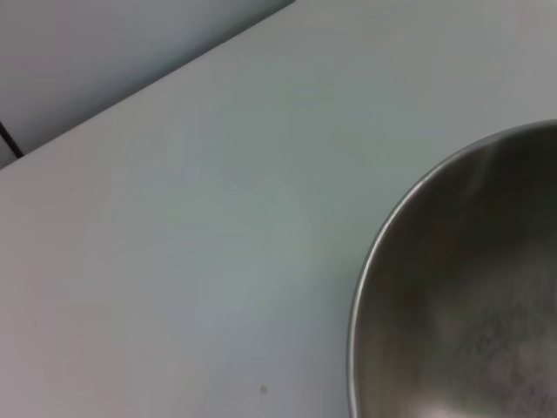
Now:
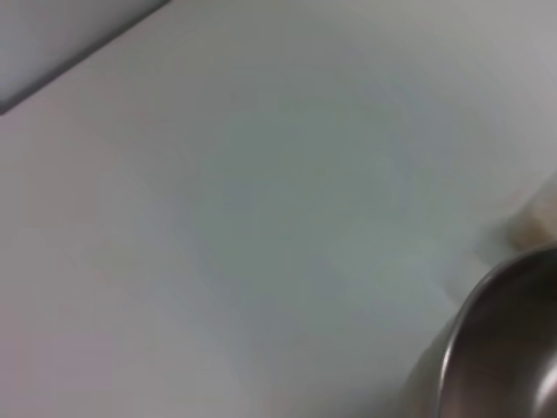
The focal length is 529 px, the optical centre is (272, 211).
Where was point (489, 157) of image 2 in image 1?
out of view
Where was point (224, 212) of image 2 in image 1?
[448, 112]
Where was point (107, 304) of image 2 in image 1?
[336, 173]
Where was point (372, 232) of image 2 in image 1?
out of view
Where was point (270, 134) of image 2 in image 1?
[502, 49]
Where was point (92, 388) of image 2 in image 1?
[319, 234]
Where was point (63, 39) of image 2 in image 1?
out of view
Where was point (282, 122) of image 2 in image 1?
[516, 39]
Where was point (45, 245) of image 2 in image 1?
[289, 121]
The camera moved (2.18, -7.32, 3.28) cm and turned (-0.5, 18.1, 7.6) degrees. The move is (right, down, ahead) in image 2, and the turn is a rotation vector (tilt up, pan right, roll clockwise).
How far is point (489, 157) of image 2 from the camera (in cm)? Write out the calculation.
In image 1: out of view, so can't triangulate
Depth ~ 37.0 cm
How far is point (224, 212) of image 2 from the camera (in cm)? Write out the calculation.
In image 1: (448, 112)
Lens distortion: small
Corrected for the turn = (448, 112) rotated by (0.5, -18.1, -7.6) degrees = (261, 101)
Disparity in y = 101 - 212 = -111 px
Pixels from centre = 101 - 211 = -110 px
Depth = (focal length * move down - pixels from centre * move ahead) / disparity = (529 * (-7.32) - (-110) * 3.28) / (-111) = (-3872.28 - (-360.8)) / (-111) = -3511.48 / (-111) = 31.6 cm
